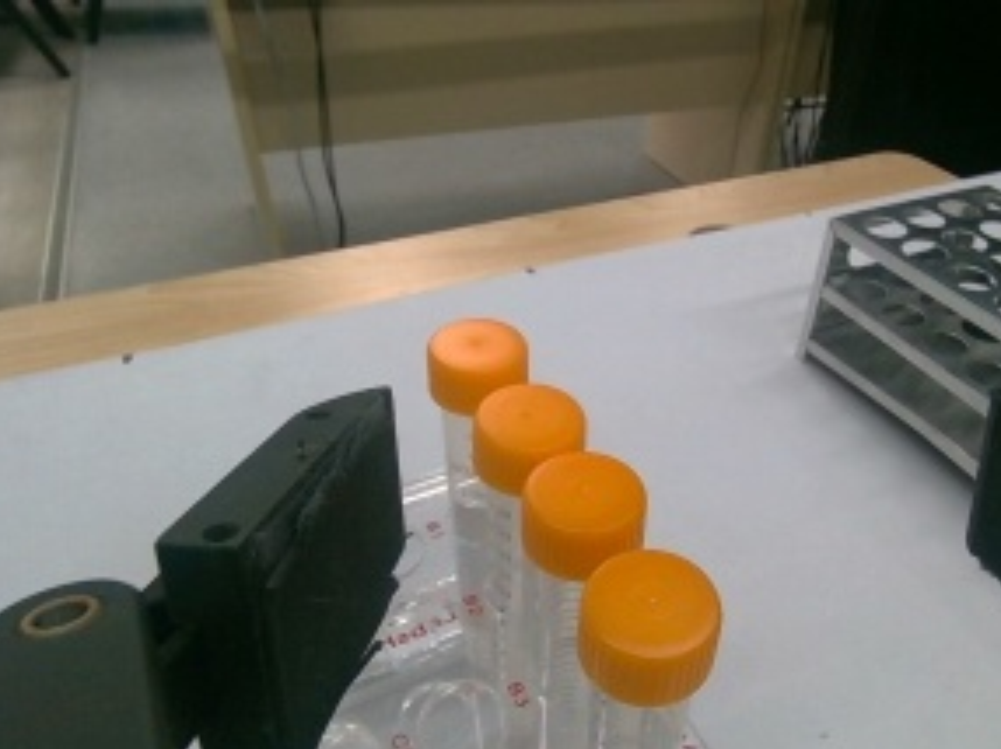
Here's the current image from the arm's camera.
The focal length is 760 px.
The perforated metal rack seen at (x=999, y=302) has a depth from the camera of 28 cm.
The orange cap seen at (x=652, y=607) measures 2 cm across.
